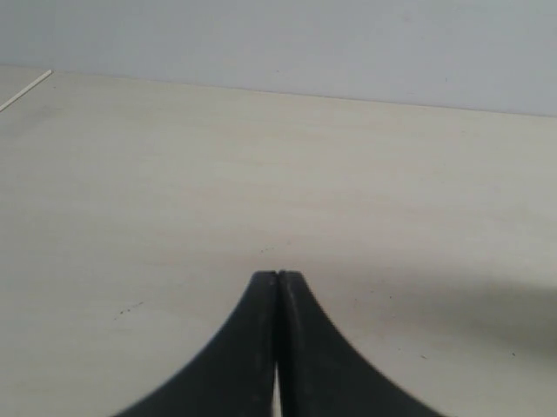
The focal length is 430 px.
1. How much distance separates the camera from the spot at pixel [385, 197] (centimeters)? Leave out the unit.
45.5
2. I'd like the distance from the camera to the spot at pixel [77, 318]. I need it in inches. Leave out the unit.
12.1
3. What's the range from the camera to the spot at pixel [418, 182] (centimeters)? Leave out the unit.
48.5
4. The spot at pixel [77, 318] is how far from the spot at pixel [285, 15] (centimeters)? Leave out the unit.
46.4
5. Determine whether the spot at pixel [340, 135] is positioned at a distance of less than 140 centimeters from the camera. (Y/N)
Y
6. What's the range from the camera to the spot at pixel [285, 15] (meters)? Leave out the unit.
0.593
